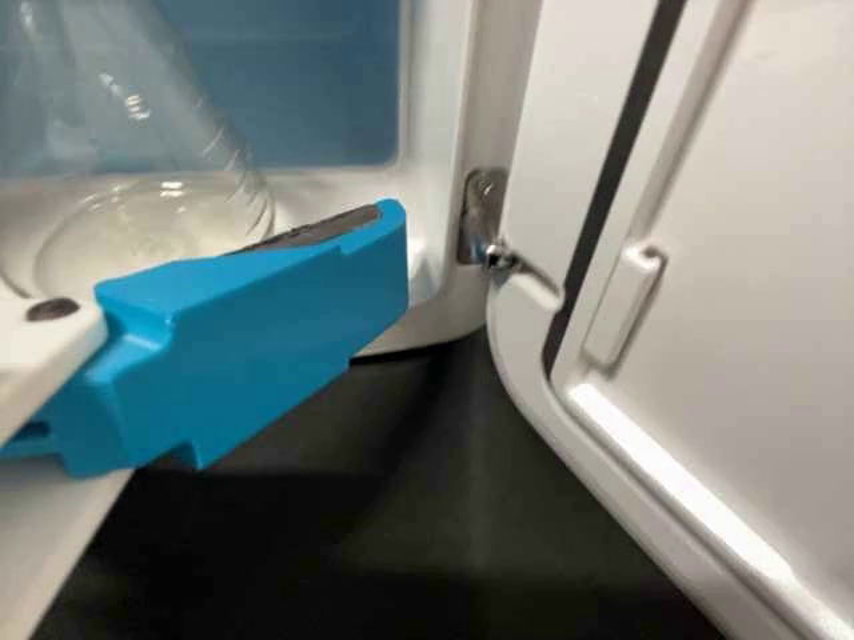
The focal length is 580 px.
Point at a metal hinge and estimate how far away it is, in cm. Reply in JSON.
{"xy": [482, 247], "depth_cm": 16.4}
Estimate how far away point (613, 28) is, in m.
0.11
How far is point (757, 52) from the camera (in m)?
0.09
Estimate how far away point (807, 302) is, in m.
0.10
